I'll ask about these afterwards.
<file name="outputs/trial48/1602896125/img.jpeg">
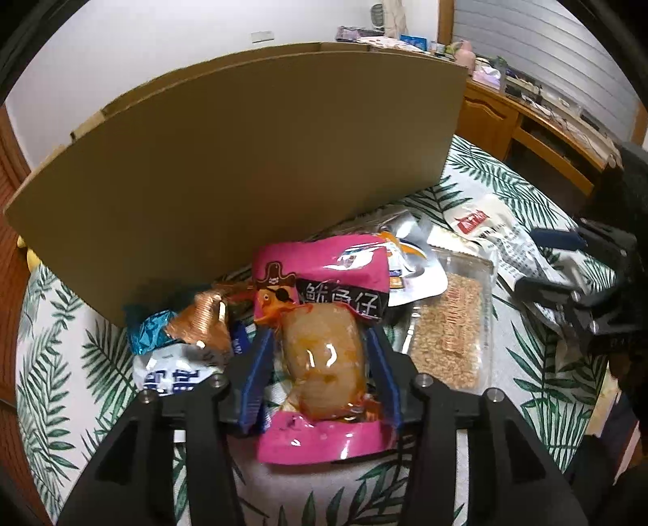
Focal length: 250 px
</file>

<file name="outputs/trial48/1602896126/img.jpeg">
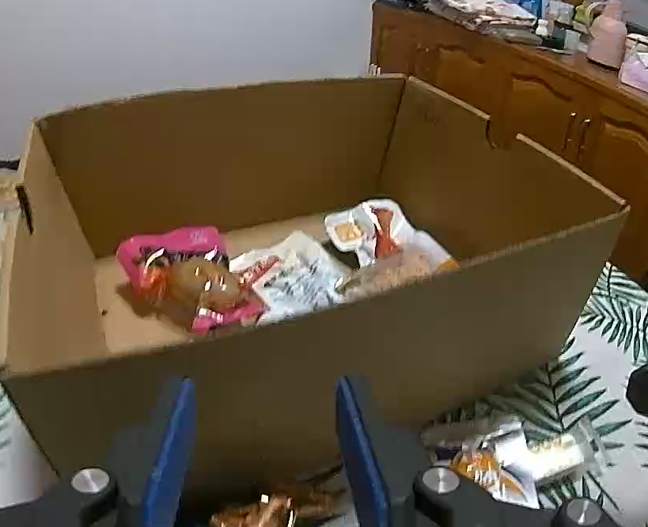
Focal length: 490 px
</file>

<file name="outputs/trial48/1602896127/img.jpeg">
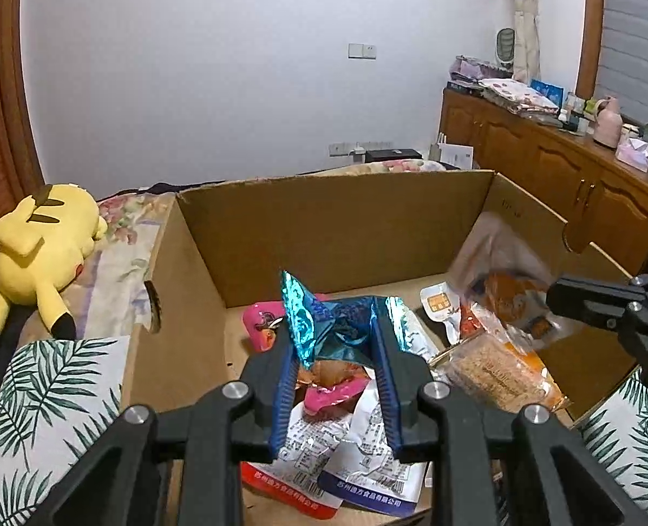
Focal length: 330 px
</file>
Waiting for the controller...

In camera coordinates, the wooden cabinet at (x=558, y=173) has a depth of 119 cm.
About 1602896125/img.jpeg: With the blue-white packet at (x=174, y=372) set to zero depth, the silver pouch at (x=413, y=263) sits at 3 cm.
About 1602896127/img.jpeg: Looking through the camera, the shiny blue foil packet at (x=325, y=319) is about 12 cm away.
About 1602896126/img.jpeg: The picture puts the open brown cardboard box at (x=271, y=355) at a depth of 16 cm.
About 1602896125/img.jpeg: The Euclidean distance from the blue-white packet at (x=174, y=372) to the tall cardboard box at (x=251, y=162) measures 11 cm.
